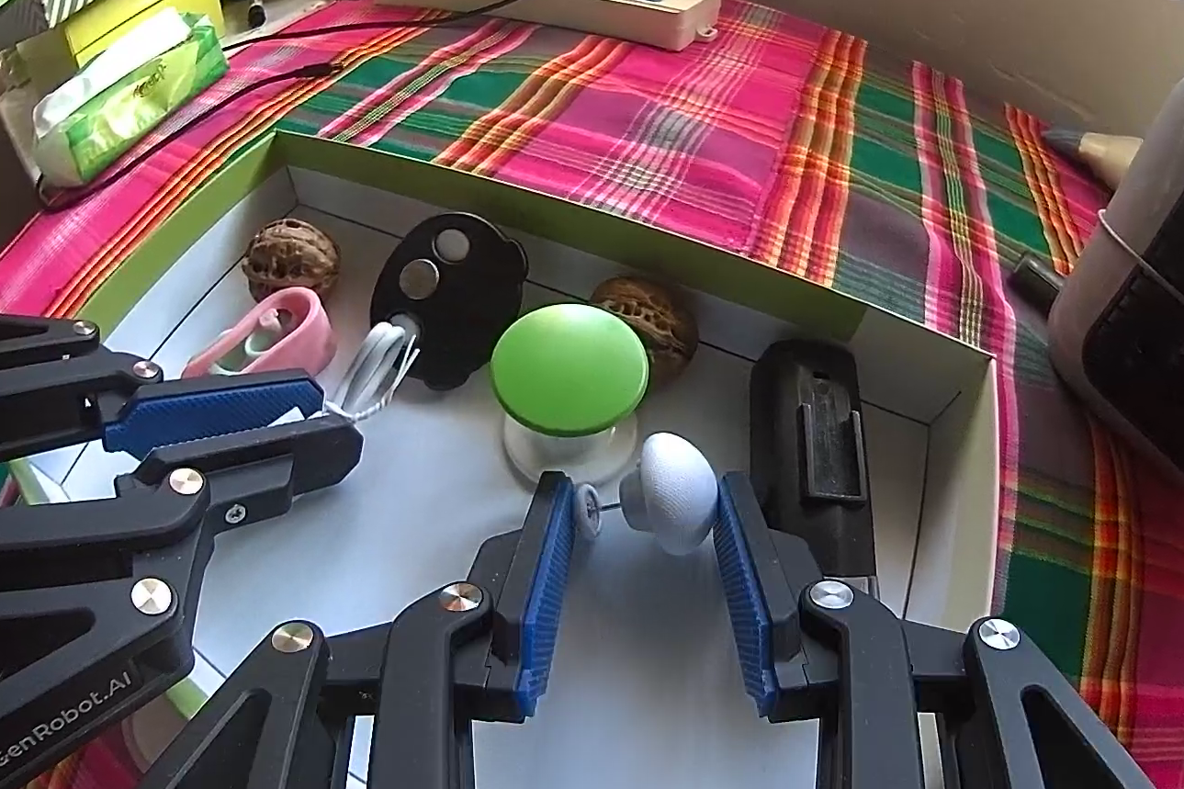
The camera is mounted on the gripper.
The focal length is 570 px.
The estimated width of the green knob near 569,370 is 0.03 m.
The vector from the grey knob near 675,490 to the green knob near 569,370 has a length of 0.03 m.
